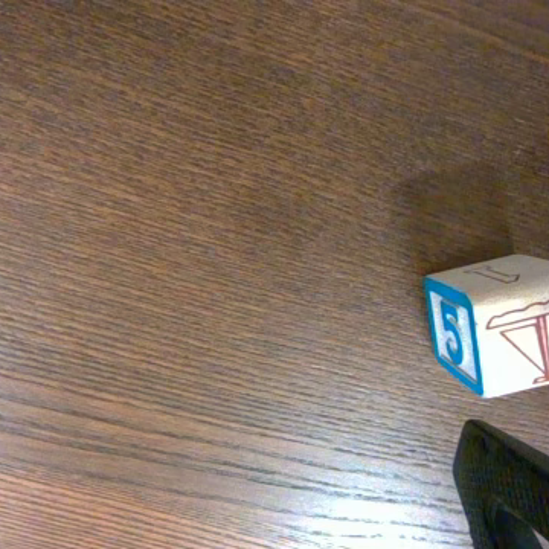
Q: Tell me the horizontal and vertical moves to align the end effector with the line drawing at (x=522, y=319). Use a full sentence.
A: For a straight-on approach to the line drawing at (x=522, y=319), shift the end effector 3.2 inches to the right and 0.2 inches up.
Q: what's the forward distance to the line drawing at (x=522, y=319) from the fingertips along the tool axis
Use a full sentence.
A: The line drawing at (x=522, y=319) lies ahead of the gripper tips, along the gripper axis, by 1.6 inches.
